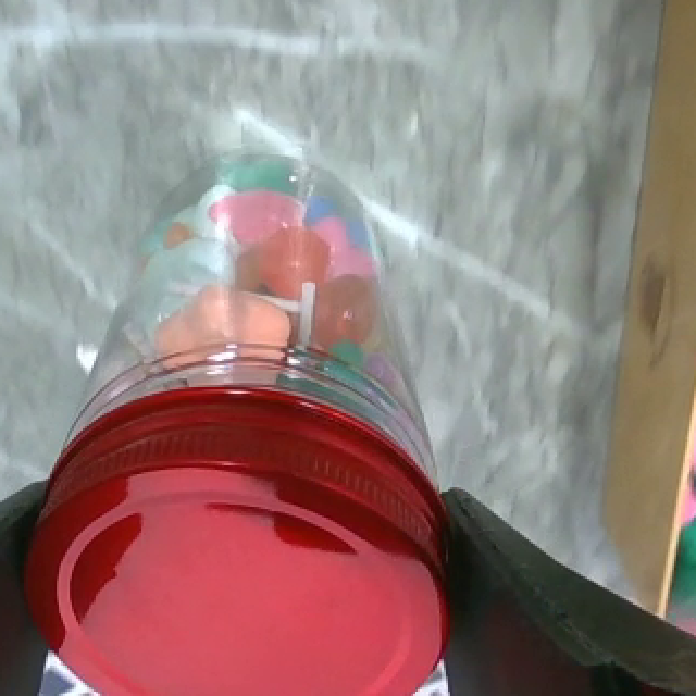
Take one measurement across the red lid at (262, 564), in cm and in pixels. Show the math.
Real span ≈ 5.7 cm
Endpoints: (29, 564), (440, 564)
Span in pixels = 440 − 29 = 411 px
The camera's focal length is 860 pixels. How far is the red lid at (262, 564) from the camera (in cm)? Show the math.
Distance from the camera = focal length × real span ÷ span in pixels = 860 × 5.7 ÷ 411 = 11.9 cm
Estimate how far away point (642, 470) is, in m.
0.232
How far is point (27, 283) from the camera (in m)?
0.233
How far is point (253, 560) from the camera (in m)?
0.117
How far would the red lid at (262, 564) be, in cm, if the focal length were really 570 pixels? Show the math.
Distance from the camera = focal length × real span ÷ span in pixels = 570 × 5.7 ÷ 411 = 7.9 cm
